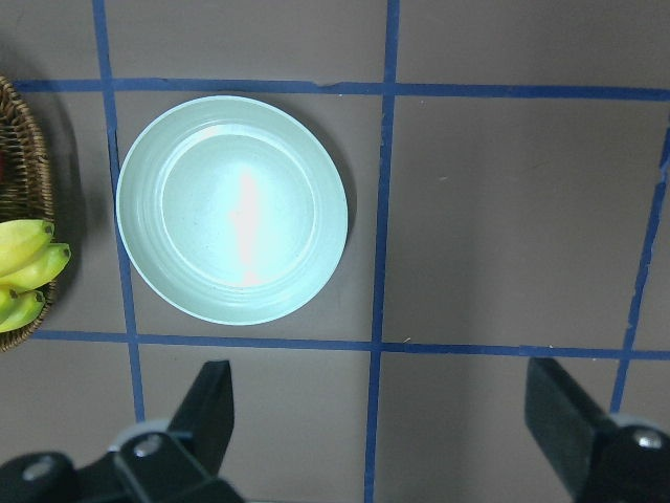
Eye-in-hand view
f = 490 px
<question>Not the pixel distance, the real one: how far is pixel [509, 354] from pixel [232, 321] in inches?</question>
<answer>10.3</answer>
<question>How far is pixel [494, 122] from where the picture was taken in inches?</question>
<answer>16.2</answer>
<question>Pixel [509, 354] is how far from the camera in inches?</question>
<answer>18.4</answer>
